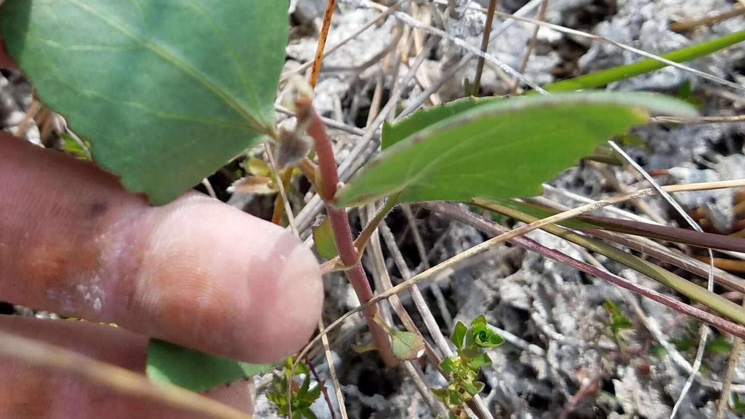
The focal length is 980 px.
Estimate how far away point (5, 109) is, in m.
0.175
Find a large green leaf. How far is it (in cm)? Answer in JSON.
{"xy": [501, 147], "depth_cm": 10.3}
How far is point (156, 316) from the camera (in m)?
0.123
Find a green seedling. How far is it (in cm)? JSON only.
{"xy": [216, 101], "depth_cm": 11.1}
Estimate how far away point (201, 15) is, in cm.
10.9
